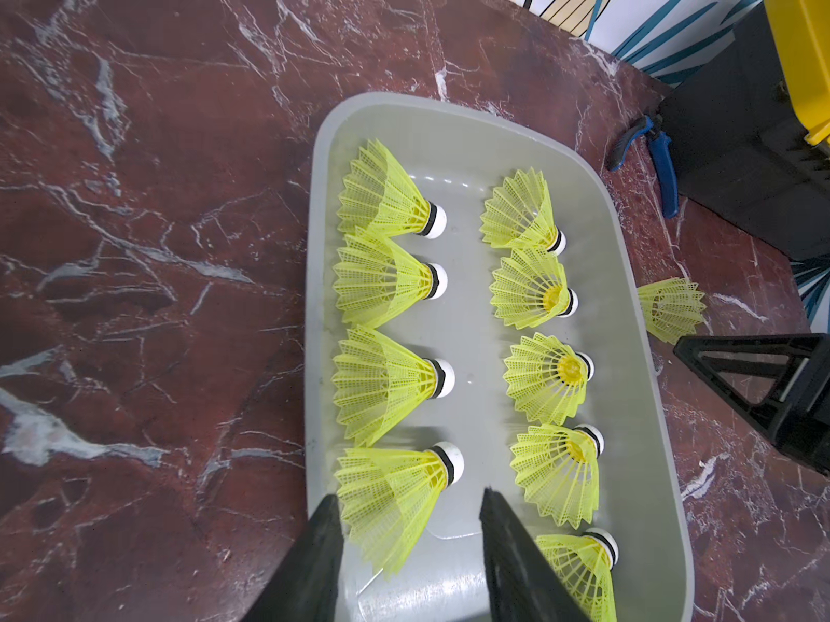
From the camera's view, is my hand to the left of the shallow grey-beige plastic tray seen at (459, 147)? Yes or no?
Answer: Yes.
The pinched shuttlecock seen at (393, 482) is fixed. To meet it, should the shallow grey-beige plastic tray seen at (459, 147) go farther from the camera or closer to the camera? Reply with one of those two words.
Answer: closer
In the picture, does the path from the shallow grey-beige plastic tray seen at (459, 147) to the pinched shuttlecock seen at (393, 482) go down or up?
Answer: down
